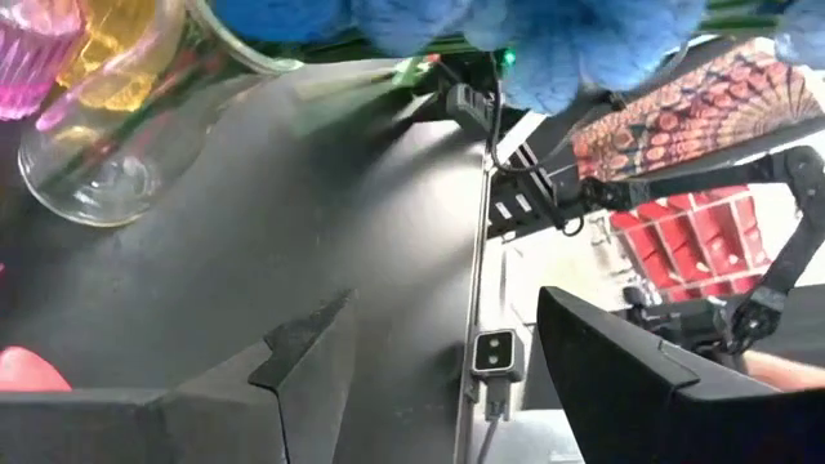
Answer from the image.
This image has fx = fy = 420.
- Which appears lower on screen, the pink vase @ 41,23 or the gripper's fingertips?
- the gripper's fingertips
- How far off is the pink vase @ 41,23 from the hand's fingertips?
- 7 in
